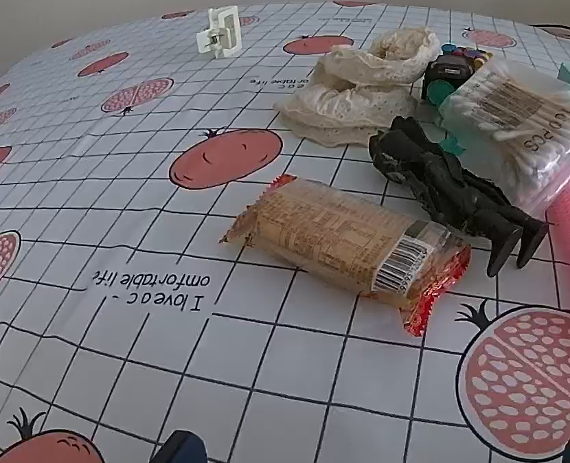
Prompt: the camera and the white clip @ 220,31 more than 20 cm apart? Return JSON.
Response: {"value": true}

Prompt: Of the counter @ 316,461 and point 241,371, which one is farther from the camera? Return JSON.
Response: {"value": "point 241,371"}

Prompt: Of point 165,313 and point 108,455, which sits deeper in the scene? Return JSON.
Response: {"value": "point 165,313"}

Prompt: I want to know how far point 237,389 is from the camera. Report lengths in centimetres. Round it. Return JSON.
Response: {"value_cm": 15}

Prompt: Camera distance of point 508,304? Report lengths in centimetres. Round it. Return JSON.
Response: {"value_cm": 16}

